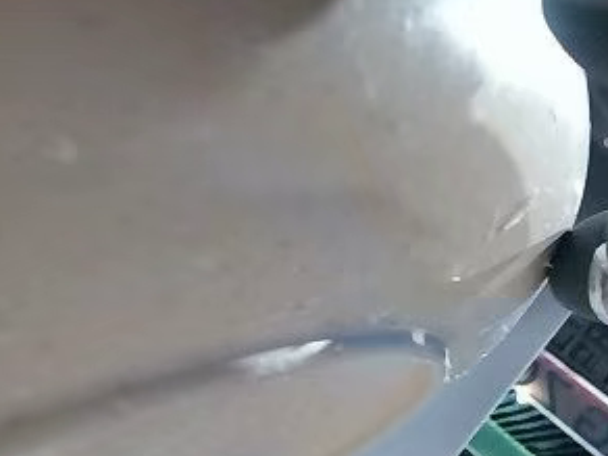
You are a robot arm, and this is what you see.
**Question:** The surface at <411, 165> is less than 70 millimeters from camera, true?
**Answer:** no

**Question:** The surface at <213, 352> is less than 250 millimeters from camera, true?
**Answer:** yes

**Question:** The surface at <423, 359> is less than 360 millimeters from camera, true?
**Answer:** yes

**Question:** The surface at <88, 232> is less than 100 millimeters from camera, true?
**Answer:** yes

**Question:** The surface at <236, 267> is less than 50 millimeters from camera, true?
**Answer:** no

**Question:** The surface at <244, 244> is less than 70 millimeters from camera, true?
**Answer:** no

